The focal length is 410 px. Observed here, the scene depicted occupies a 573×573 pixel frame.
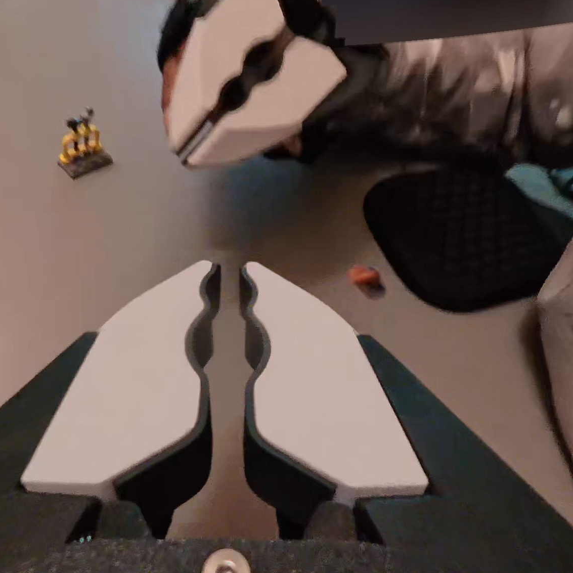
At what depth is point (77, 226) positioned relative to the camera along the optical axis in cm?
23.6

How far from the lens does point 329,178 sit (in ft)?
1.148

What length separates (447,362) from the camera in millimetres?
298

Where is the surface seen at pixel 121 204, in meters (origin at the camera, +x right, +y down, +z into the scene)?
(-0.110, -0.054, 0.256)

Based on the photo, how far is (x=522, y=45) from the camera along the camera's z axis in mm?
353

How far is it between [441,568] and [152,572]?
3.8 cm

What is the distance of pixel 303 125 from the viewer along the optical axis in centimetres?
18.8

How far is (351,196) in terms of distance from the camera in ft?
1.146

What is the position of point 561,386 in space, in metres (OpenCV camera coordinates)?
(0.183, 0.069, 0.305)

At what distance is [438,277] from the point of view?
1.024 ft

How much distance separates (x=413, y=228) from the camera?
0.329 m

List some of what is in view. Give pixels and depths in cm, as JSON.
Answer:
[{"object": "grey table", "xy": [10, 414], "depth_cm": 6.7}, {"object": "dark plate", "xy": [86, 165], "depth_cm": 25.3}, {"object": "black chair", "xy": [457, 230], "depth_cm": 34.6}]

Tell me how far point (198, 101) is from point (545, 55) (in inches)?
12.31
